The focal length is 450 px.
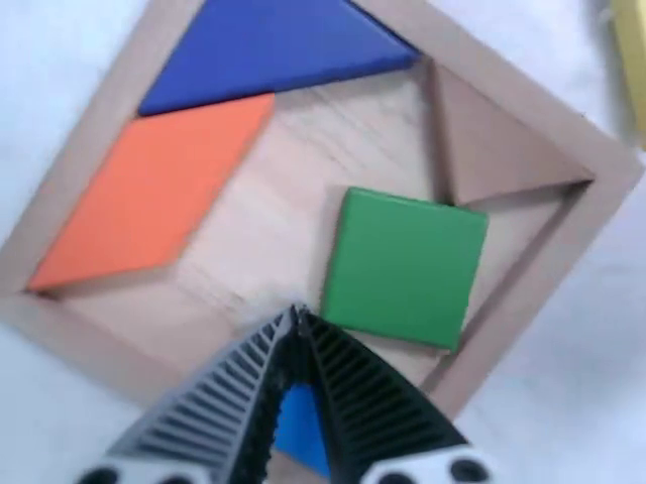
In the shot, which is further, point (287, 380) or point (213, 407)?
point (287, 380)

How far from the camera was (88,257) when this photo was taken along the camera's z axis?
0.414 ft

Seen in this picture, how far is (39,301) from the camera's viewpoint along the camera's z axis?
0.129 metres

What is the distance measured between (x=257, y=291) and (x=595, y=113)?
0.104m

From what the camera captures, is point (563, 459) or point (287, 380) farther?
point (563, 459)

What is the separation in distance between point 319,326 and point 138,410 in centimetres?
6.2

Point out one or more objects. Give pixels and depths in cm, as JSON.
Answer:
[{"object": "green square", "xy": [407, 266], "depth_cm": 12.4}, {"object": "square wooden tray", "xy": [527, 295], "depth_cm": 12.8}]

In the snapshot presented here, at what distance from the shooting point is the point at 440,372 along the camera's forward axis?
0.430 ft

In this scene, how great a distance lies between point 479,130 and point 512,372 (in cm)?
6.9

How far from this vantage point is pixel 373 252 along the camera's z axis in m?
0.124

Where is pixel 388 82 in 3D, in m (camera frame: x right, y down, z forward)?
(0.018, -0.044, 0.124)

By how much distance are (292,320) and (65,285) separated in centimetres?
6.6

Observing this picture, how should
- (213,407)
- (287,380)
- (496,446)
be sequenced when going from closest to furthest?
(213,407) → (287,380) → (496,446)

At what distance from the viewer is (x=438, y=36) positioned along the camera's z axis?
0.389 feet

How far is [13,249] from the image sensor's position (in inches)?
4.96

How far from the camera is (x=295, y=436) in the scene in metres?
0.131

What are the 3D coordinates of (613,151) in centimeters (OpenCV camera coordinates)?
(7.7, -2.5, 12.2)

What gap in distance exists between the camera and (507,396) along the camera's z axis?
13.2 centimetres
